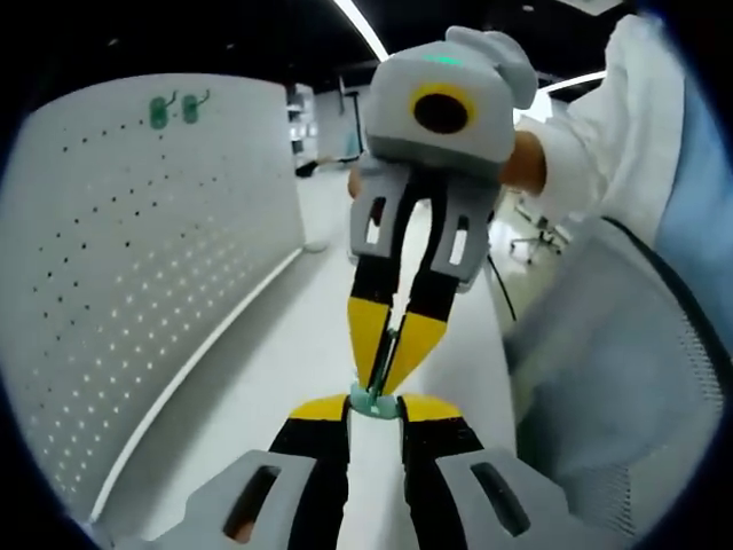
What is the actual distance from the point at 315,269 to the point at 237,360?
0.744 ft

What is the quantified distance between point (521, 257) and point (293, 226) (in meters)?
2.267

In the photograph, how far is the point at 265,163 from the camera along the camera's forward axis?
0.365 metres

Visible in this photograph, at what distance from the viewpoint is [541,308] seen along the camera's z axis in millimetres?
218

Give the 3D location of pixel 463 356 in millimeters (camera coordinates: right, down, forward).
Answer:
(103, 85, 246)

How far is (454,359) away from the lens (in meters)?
0.245

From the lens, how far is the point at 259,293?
38.5 centimetres

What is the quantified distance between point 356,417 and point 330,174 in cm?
176.8

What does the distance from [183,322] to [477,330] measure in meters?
0.370

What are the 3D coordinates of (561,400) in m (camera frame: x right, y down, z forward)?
(0.176, 0.110, 0.150)

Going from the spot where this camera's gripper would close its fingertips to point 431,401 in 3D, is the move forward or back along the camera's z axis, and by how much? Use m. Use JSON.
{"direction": "back", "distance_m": 0.031}

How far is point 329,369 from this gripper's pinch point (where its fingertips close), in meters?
0.138

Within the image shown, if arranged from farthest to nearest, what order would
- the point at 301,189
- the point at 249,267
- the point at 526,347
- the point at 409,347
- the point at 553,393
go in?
the point at 301,189 → the point at 249,267 → the point at 526,347 → the point at 553,393 → the point at 409,347

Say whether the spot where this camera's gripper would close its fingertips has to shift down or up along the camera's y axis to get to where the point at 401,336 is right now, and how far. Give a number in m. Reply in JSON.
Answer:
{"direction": "up", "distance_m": 0.024}

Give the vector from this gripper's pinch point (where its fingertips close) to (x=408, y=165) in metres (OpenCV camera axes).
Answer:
(0.024, -0.115, 0.000)

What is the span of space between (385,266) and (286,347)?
0.213 meters

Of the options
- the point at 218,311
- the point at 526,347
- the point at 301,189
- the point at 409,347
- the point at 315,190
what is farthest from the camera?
the point at 301,189

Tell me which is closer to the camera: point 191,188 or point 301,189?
point 191,188

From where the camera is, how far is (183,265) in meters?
0.238

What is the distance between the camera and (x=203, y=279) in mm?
273

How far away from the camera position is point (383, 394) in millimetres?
114

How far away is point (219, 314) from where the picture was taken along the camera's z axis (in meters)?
0.304

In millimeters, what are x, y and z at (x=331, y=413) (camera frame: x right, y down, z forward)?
(-15, 53, 86)

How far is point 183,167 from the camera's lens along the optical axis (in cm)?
21.1

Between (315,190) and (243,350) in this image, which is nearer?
(243,350)

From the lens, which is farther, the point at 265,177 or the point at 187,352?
the point at 265,177

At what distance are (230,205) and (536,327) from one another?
1.415ft
